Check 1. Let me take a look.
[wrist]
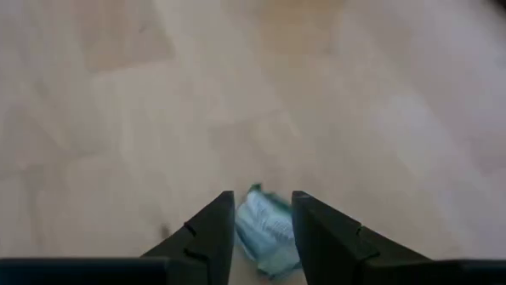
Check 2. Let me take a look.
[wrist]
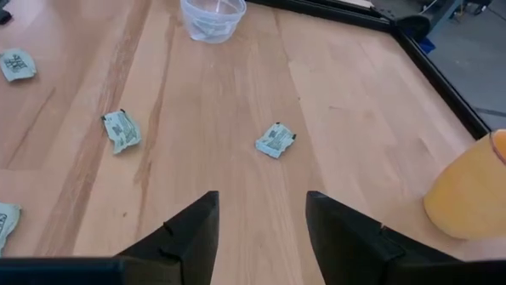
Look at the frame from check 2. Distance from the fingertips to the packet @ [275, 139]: 22.0 centimeters.
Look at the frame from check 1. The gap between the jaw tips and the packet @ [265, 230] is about 1.5 centimeters.
